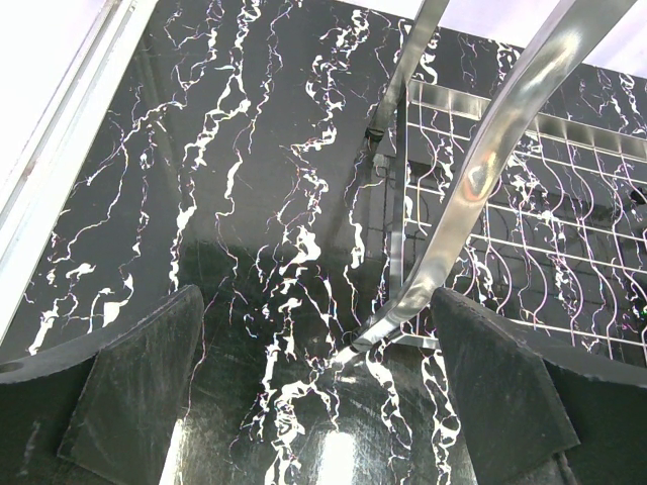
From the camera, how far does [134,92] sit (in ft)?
1.46

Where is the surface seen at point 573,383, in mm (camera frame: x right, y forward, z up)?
(44, 68, -24)

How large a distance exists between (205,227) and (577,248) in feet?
1.41

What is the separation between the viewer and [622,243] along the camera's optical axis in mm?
487

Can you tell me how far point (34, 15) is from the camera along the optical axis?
40.3cm

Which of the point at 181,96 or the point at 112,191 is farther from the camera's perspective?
the point at 181,96

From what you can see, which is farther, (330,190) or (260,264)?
(330,190)

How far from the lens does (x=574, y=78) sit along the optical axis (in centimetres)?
61.5

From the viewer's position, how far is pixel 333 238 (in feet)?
1.36

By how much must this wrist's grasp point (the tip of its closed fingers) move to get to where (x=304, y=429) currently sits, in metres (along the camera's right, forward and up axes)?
(-0.015, 0.182, -0.136)

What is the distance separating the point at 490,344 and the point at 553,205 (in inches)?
18.42

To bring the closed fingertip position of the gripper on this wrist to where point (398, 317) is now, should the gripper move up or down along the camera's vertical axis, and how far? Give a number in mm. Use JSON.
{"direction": "down", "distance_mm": 31}

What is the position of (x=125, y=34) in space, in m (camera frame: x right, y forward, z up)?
(-0.246, 0.481, 0.261)

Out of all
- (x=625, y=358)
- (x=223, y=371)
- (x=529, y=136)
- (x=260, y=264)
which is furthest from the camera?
(x=529, y=136)

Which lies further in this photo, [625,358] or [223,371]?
[625,358]

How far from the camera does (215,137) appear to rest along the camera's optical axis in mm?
439

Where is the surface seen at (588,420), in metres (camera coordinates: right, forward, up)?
(0.044, 0.064, -0.029)

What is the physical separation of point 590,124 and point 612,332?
1.049 ft

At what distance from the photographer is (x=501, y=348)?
95 mm

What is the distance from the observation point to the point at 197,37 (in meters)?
0.50

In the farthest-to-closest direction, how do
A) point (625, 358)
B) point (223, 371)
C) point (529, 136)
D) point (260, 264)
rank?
1. point (529, 136)
2. point (625, 358)
3. point (260, 264)
4. point (223, 371)

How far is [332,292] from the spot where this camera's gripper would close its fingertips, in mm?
240

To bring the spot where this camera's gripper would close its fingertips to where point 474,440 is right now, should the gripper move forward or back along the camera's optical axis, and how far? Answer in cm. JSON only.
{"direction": "back", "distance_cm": 3.9}

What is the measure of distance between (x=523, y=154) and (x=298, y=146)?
30.1 cm

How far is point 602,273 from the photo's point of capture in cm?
46.1

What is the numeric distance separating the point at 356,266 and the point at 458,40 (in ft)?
1.39

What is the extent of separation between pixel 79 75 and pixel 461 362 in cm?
51.3
